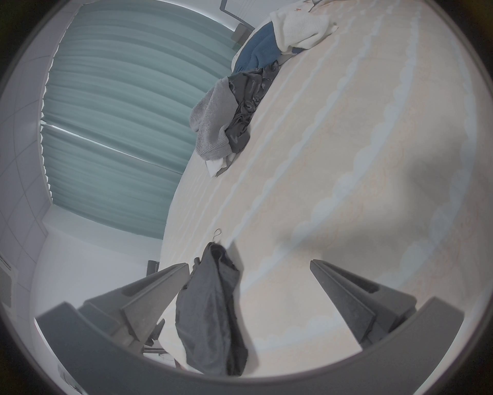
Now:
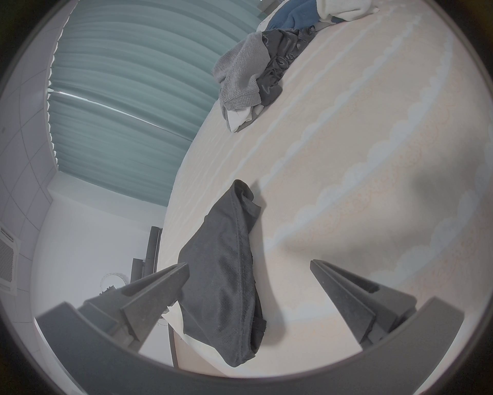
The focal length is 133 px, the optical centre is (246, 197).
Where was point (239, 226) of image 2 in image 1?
[217, 274]
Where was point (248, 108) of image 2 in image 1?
[221, 158]
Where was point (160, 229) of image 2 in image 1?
[157, 263]
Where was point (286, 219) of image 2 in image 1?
[253, 267]
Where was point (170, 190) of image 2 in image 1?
[165, 223]
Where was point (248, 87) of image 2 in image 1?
[219, 140]
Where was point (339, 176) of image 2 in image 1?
[289, 233]
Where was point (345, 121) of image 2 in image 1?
[296, 177]
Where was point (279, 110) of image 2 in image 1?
[247, 159]
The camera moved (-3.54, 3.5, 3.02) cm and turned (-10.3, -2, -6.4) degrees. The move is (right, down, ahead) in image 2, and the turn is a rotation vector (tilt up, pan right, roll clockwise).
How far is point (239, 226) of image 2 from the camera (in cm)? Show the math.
Match in image 1: (217, 274)
Lens distortion: too large to triangulate
Depth ≈ 15.5 cm
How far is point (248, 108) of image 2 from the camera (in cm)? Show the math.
Match in image 1: (221, 158)
Lens distortion: too large to triangulate
Depth ≈ 22.6 cm
